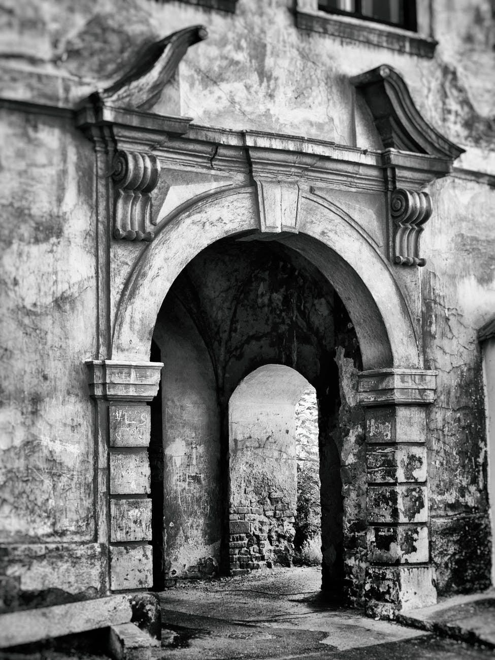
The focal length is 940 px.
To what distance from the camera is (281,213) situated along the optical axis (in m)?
7.16

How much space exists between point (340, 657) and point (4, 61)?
4502 mm

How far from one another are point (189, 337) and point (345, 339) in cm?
229

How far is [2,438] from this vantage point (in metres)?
5.98

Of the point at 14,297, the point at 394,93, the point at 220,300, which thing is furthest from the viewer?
the point at 220,300

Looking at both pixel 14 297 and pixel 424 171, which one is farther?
pixel 424 171

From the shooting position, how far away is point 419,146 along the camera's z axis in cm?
766

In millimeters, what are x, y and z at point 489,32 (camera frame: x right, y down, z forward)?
(2150, -2639, 8383)

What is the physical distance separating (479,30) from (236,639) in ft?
18.1

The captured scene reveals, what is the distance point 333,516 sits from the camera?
27.5 feet

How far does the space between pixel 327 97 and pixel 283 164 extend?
77 cm

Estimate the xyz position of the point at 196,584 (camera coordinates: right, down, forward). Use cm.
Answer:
(-51, 251, 932)

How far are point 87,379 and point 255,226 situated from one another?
1778 millimetres

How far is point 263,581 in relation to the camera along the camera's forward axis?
9.41 meters

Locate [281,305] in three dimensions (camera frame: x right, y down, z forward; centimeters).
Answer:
(34, -24, 934)

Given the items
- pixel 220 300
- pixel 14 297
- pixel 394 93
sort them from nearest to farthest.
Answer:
1. pixel 14 297
2. pixel 394 93
3. pixel 220 300

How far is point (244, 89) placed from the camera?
7105 mm

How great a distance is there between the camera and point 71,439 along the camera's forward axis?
6.22 m

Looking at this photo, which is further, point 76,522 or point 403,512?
point 403,512

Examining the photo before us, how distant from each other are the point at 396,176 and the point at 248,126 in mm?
1333

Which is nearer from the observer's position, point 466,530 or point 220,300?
point 466,530

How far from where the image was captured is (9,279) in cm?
610

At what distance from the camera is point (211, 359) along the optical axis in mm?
10047
